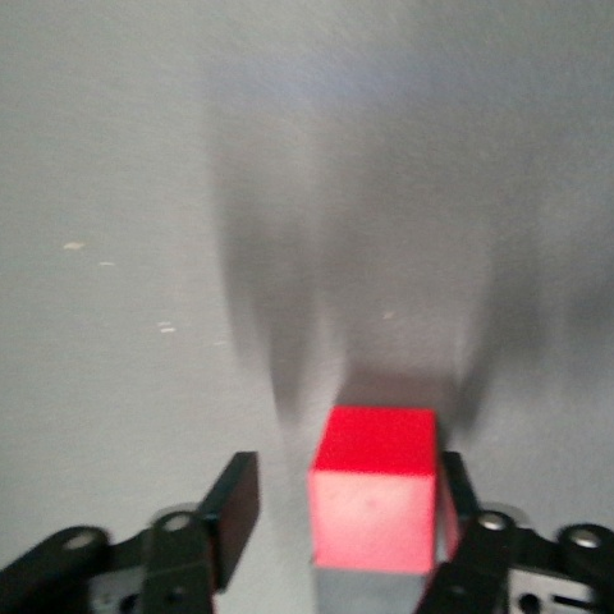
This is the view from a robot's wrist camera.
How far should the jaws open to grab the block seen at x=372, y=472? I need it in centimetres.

Probably around 3.5 centimetres.

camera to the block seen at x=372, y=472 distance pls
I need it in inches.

The camera is 5.3 inches from the block seen at x=372, y=472.

